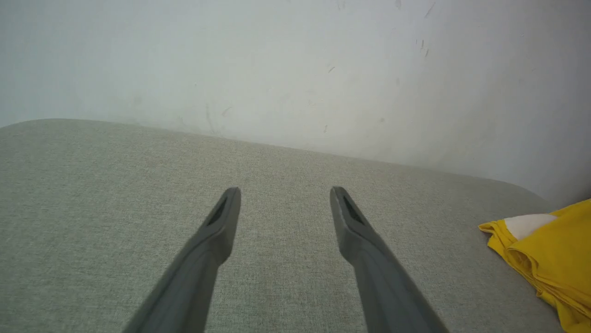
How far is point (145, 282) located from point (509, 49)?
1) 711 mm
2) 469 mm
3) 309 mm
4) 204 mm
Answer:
1
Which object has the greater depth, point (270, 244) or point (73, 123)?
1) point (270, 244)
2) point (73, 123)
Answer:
2
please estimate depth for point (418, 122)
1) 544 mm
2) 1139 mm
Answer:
1
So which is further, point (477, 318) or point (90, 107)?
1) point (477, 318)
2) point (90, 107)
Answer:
2
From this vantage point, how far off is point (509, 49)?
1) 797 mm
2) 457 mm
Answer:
2
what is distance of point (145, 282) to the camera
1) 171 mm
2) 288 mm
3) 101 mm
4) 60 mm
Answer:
1
